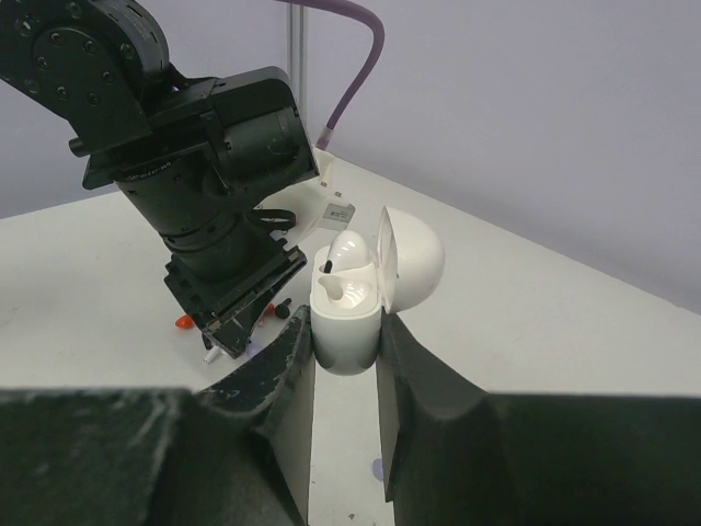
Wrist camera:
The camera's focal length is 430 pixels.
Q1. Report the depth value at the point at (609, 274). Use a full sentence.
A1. The point at (609, 274) appears at a camera distance of 58.4 centimeters.

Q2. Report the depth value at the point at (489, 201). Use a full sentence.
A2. The point at (489, 201) appears at a camera distance of 67.8 centimeters.

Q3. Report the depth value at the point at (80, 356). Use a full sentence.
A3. The point at (80, 356) appears at a camera distance of 37.9 centimeters.

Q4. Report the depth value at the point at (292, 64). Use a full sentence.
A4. The point at (292, 64) appears at a camera distance of 85.9 centimeters.

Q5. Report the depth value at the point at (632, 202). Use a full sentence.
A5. The point at (632, 202) appears at a camera distance of 53.5 centimeters.

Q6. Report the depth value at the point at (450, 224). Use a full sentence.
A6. The point at (450, 224) appears at a camera distance of 64.7 centimeters.

